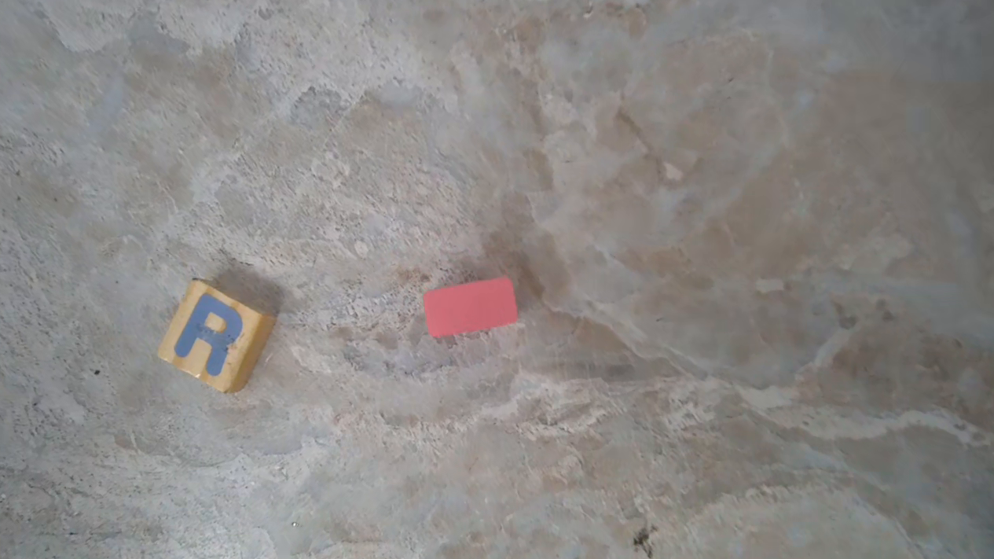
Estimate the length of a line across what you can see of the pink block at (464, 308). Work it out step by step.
True size ≈ 3.0 cm
Edges: (426, 315), (515, 299)
Apparent size = √((515 - 426)² + (315 - 299)²) = 90 px
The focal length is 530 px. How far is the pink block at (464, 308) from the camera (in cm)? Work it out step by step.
Distance = focal length × true size / apparent size = 530 × 3.0 / 90 = 17.7 cm
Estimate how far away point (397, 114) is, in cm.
20.7
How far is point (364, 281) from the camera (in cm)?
20.6
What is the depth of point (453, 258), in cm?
20.6
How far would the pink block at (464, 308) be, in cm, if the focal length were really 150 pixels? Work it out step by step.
Distance = focal length × true size / apparent size = 150 × 3.0 / 90 = 5.0 cm
